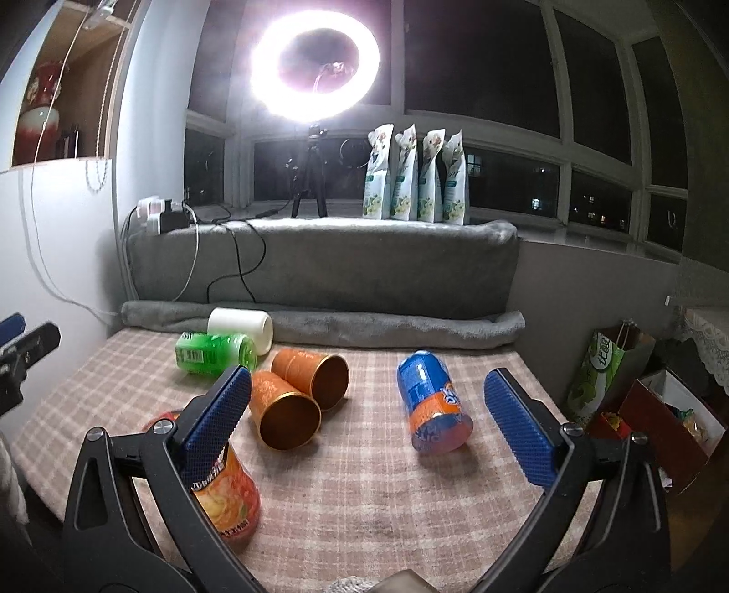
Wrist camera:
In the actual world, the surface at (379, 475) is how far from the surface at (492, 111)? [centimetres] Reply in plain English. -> distance from the surface at (379, 475) to the surface at (492, 111) is roughly 141.7cm
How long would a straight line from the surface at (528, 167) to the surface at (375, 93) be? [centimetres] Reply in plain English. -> Straight-line distance, the surface at (528, 167) to the surface at (375, 93): 81.0cm.
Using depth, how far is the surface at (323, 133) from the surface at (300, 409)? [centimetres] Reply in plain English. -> The surface at (323, 133) and the surface at (300, 409) are 52.1cm apart.
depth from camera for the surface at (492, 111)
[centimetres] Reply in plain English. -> Along the camera's viewing axis, the surface at (492, 111) is 103.4cm out.
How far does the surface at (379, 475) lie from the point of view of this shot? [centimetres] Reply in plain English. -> The picture puts the surface at (379, 475) at a depth of 23.2cm.
